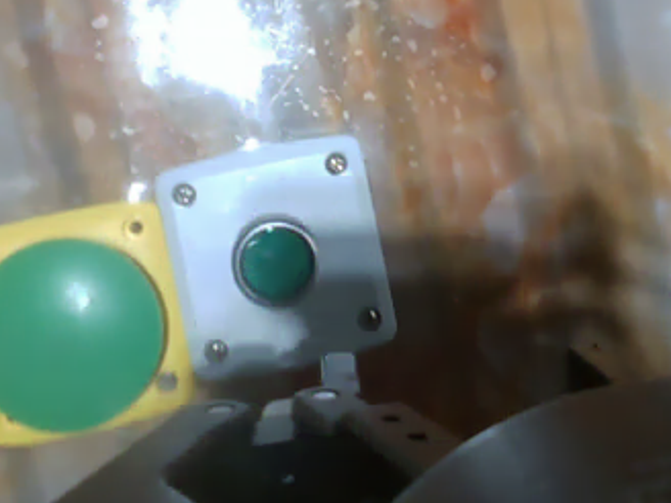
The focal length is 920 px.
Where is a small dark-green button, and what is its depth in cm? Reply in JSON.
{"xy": [275, 256], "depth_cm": 29.5}
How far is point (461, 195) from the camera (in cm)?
38.3
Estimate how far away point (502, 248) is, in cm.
38.4
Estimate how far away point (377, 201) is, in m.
0.381
